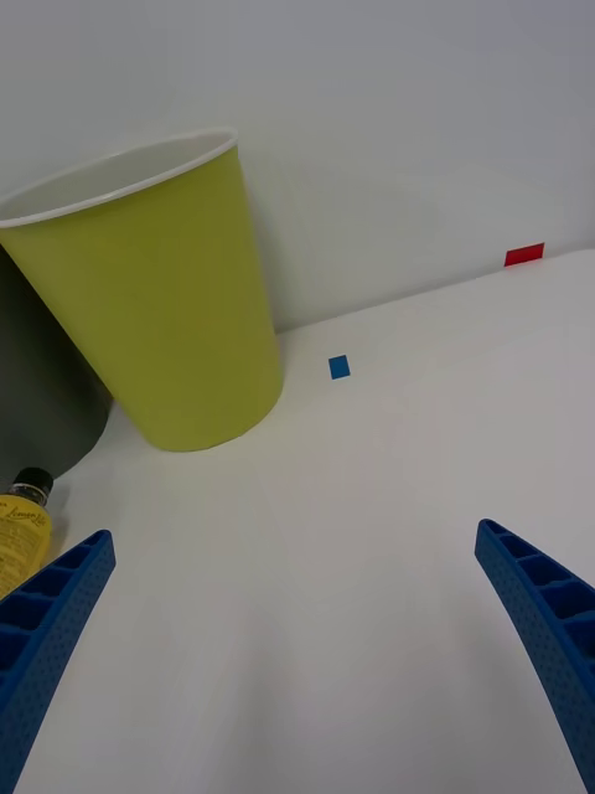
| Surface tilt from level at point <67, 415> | 86° |
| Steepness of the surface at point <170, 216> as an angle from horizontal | 78° |
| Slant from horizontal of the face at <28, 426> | 84° |
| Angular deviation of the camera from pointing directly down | 54° |
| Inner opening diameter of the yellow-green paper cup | 18.2 centimeters |
